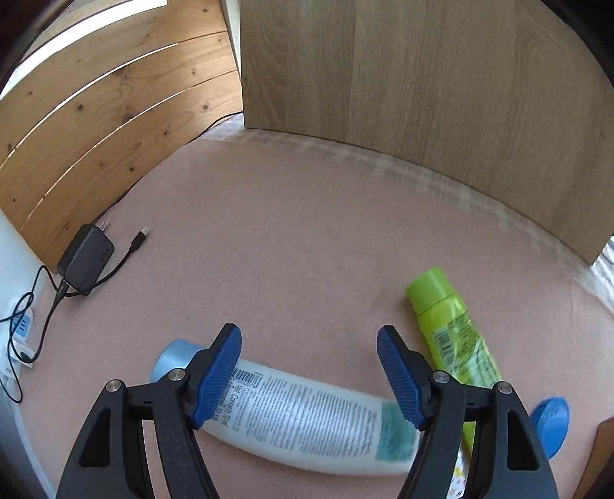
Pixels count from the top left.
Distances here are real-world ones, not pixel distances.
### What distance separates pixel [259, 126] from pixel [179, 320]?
29.2 centimeters.

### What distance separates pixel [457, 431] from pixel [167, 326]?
17.4 centimeters.

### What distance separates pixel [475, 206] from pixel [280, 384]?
23.4 centimeters.

